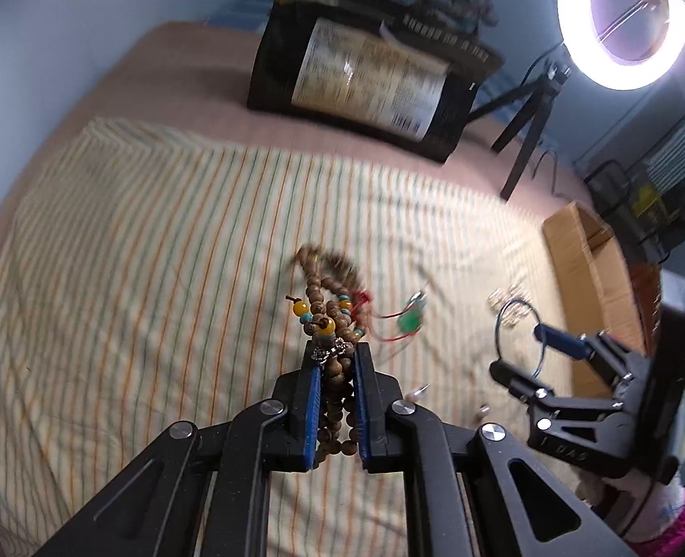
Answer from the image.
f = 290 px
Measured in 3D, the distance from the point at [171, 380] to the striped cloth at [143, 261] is 0.079 m.
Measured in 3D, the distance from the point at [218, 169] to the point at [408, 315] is 0.185 m.
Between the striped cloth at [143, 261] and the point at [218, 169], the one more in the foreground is the striped cloth at [143, 261].
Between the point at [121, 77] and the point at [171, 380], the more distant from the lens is the point at [121, 77].
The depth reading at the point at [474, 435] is 0.066 m.
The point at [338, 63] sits 0.229 m from the camera.
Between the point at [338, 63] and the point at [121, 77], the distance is 0.270 m.
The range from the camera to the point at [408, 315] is 0.212 m.
